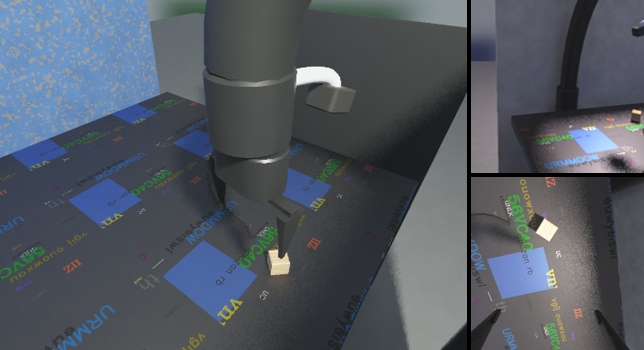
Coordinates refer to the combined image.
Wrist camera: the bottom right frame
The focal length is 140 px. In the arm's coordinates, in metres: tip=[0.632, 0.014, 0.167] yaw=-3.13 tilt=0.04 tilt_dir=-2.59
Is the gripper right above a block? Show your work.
Block: at (547, 229)
Where the gripper would land: (551, 265)
Error right in the picture ≈ -0.005 m
Error up in the picture ≈ 0.069 m
Picture right, in the arm's axes = (cos(yaw), sin(yaw)) = (cos(-3.13), sin(-3.13)) = (-1.000, -0.012)
Picture up, in the arm's axes = (-sin(yaw), cos(yaw)) = (0.012, -1.000)
Move = error right * picture right + error up * picture up = -0.005 * (-1.000, -0.012) + 0.069 * (0.012, -1.000) = (0.006, -0.069) m
Goal = tip + move = (0.632, 0.014) + (0.006, -0.069) = (0.638, -0.055) m
Length of the move = sqrt(0.006^2 + (-0.069)^2) = 0.069 m
Lined up (within 0.02 m)? 0.069 >= 0.02, so no
